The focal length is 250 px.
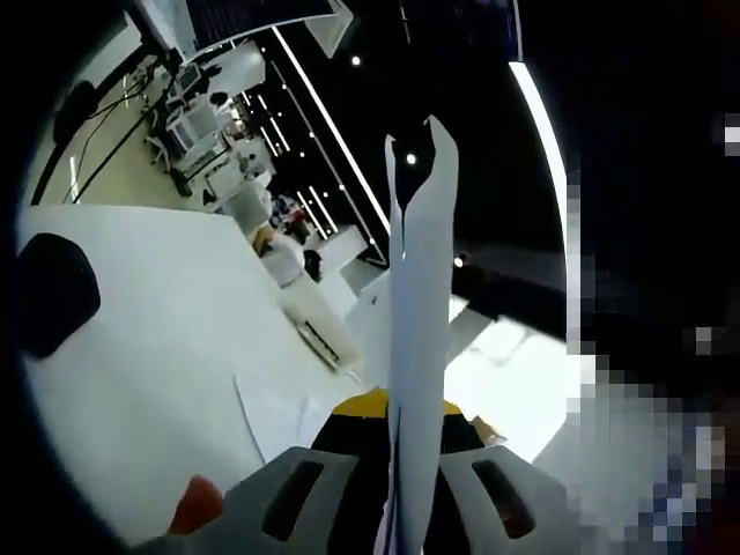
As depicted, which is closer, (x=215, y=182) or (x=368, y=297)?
(x=368, y=297)

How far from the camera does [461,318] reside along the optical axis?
4010 millimetres

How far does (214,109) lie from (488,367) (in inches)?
183.60

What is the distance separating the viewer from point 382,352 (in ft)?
5.05

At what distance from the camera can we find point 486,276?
11.763 ft

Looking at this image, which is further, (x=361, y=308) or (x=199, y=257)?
(x=361, y=308)

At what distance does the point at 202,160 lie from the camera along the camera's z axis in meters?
2.33

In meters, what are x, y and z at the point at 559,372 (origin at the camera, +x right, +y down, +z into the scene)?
(2.064, 1.151, 2.317)

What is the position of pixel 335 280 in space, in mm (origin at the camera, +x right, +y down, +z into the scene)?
(-273, 6, 1189)

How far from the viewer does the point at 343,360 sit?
39.19 inches

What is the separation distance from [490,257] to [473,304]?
3.948ft

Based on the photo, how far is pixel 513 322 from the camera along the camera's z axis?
3384 mm

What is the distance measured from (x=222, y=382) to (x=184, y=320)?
82 millimetres

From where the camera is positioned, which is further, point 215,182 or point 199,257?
point 215,182

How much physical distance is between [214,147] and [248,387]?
11.770ft

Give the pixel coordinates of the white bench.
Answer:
[140,370]

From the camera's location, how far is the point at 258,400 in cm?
25.0

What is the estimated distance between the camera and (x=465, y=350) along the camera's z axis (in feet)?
11.21
